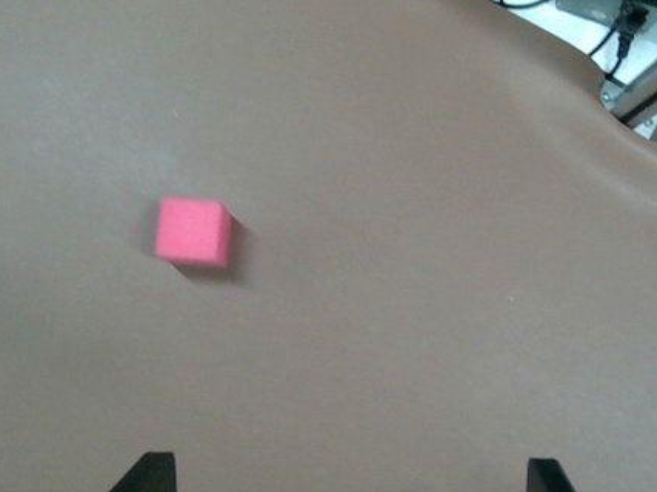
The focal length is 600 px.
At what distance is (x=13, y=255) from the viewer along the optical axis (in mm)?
667

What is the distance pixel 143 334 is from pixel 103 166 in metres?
0.189

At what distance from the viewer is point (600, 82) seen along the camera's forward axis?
0.685 metres

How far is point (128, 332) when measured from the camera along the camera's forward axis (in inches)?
25.76

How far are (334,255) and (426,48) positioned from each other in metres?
0.268

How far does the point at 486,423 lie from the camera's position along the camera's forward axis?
0.636 m

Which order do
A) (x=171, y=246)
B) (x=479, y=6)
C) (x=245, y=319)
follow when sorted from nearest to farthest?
(x=171, y=246), (x=245, y=319), (x=479, y=6)

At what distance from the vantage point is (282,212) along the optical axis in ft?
2.205

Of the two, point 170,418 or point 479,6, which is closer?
point 170,418

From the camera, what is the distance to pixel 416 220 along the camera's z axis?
26.33 inches

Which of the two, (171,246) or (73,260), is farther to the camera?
(73,260)

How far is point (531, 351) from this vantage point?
0.646 m

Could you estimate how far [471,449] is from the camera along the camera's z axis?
2.074 ft

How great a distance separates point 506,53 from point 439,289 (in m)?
0.293

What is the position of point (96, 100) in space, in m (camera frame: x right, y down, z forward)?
(-0.255, -0.160, 0.692)

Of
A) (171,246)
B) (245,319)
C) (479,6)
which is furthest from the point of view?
(479,6)

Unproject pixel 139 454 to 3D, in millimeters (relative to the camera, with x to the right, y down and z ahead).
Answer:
(-196, 218, 636)

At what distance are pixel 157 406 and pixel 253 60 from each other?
0.396m

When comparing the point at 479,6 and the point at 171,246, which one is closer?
the point at 171,246

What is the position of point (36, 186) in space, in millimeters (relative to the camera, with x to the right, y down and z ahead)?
(-314, -63, 678)

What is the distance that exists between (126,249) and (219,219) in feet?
0.403

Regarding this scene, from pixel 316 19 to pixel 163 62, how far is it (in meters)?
0.180

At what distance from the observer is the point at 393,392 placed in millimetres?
642
